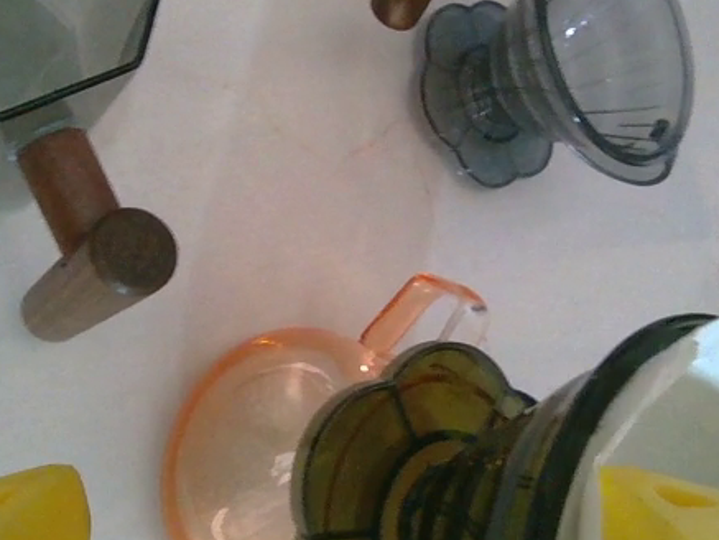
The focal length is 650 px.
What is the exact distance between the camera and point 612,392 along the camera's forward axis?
0.341ft

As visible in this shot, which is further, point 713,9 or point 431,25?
point 713,9

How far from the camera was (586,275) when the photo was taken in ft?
1.223

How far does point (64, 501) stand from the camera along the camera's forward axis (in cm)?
8.6

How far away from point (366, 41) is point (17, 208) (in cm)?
16.8

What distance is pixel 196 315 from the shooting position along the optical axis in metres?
0.234

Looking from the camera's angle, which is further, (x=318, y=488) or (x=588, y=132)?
(x=588, y=132)

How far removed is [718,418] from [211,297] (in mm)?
170

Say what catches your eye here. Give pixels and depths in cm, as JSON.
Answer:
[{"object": "grey dripper", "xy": [604, 37], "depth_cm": 30.4}, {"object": "orange cup", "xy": [229, 465], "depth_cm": 23.1}, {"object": "olive dripper", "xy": [456, 507], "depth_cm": 13.5}]

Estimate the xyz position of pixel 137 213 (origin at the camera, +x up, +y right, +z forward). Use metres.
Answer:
(0.012, -0.047, 0.134)

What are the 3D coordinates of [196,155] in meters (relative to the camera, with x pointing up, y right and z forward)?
(0.043, -0.061, 0.240)

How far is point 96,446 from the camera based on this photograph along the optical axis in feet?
0.689

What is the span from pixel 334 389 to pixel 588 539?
176 millimetres

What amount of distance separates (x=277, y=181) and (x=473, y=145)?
0.340 ft

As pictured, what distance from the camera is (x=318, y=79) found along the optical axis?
0.904ft

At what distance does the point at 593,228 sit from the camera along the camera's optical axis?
380 millimetres

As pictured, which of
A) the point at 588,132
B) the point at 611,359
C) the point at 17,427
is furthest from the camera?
the point at 588,132

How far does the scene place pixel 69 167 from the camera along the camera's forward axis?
0.139 m
